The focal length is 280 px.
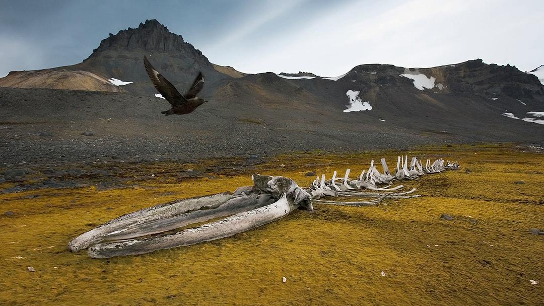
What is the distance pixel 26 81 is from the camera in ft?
166

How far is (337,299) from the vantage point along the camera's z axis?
264 centimetres

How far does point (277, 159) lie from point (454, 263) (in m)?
16.4

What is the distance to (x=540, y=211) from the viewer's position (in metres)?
5.82

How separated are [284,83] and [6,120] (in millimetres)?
59726

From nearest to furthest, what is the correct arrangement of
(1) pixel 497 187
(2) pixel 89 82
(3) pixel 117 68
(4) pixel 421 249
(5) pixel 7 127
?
(4) pixel 421 249, (1) pixel 497 187, (5) pixel 7 127, (2) pixel 89 82, (3) pixel 117 68

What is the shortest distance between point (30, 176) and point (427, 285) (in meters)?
13.0

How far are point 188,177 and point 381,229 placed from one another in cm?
851

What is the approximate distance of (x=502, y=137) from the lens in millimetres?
48094

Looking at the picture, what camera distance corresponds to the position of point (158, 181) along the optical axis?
1037cm

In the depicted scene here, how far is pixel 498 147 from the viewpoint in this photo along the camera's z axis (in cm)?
3288

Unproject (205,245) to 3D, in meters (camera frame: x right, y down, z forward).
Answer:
(-0.92, 1.27, 3.91)

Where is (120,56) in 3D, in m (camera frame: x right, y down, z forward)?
(-40.92, -26.14, 76.56)

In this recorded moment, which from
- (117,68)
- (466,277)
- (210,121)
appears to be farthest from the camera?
(117,68)

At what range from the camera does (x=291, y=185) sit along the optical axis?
5.32 m

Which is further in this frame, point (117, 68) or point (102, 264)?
point (117, 68)

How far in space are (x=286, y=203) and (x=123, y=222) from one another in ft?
8.52

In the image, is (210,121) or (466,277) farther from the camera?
(210,121)

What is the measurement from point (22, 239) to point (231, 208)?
301 centimetres

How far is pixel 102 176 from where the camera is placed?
1116 centimetres

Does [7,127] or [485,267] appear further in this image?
[7,127]

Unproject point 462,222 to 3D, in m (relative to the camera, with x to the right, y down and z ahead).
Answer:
(3.43, 1.25, 5.11)

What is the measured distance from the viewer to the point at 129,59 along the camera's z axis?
7556cm
